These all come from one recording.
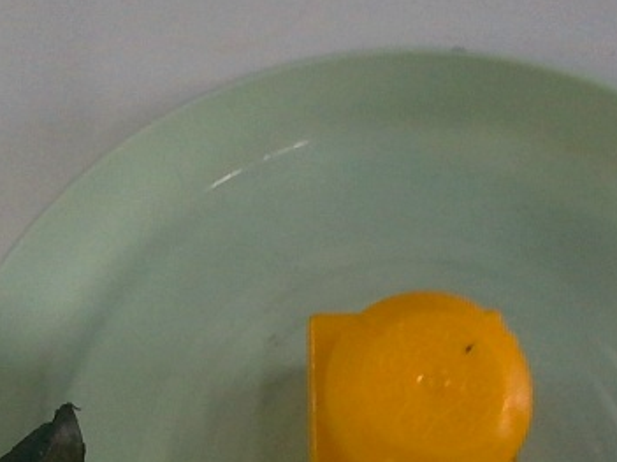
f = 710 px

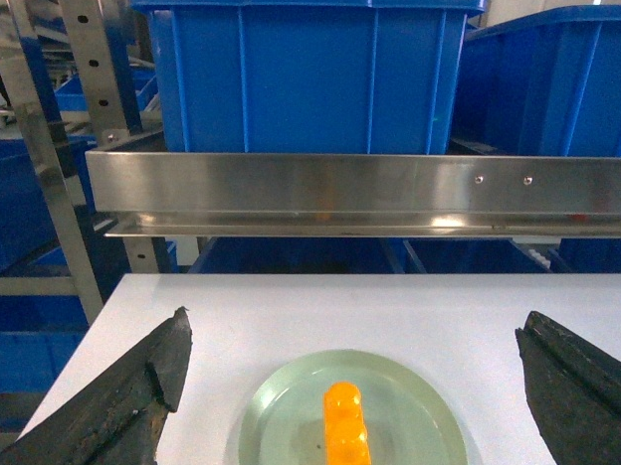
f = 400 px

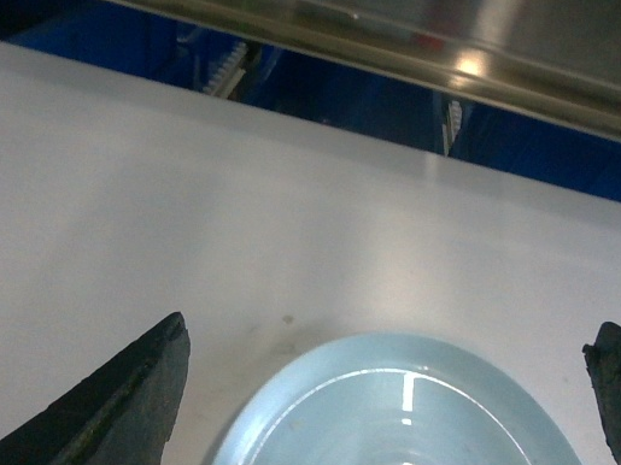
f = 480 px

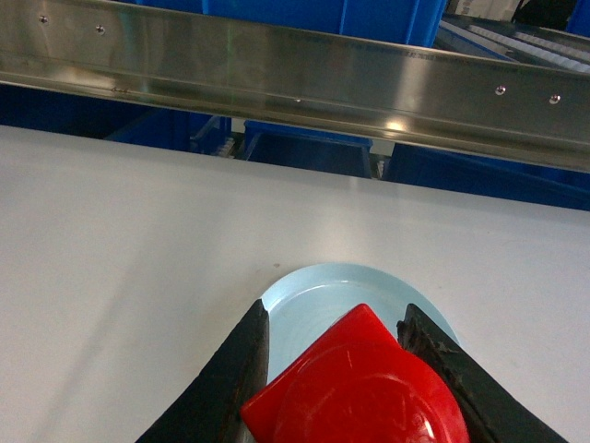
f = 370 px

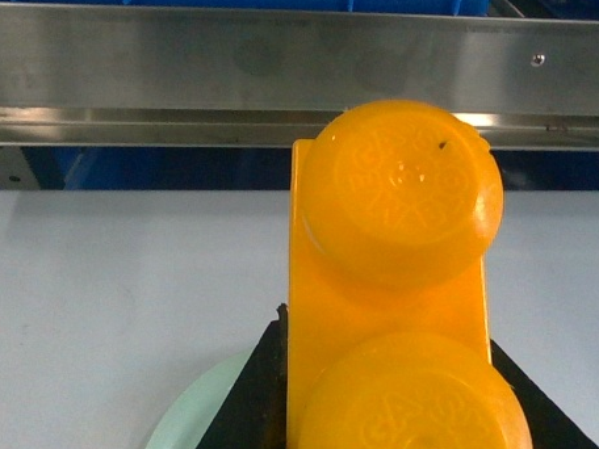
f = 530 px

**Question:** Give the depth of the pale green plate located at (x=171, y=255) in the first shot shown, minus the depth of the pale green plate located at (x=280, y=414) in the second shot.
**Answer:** -19.9 centimetres.

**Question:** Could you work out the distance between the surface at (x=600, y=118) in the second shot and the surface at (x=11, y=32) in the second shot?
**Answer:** 68.2 centimetres.

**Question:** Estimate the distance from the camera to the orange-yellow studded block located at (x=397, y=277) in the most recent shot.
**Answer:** 6.8 centimetres.

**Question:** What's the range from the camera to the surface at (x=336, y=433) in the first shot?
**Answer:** 8.8 centimetres.

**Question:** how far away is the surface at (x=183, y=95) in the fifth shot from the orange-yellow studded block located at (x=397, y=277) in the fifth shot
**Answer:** 30.9 centimetres.

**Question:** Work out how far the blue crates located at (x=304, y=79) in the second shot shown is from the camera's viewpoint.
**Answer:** 41.3 centimetres.

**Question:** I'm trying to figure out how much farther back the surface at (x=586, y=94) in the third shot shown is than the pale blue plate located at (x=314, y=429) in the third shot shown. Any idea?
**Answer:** 4.5 centimetres.

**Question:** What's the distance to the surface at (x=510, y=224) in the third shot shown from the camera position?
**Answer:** 35.0 centimetres.

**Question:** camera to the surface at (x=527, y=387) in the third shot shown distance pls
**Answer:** 26.7 centimetres.

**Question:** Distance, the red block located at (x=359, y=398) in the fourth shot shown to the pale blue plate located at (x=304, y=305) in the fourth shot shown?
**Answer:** 27.9 centimetres.

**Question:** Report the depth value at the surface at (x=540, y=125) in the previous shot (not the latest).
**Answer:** 39.0 centimetres.

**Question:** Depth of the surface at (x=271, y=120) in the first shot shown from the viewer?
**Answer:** 15.8 centimetres.

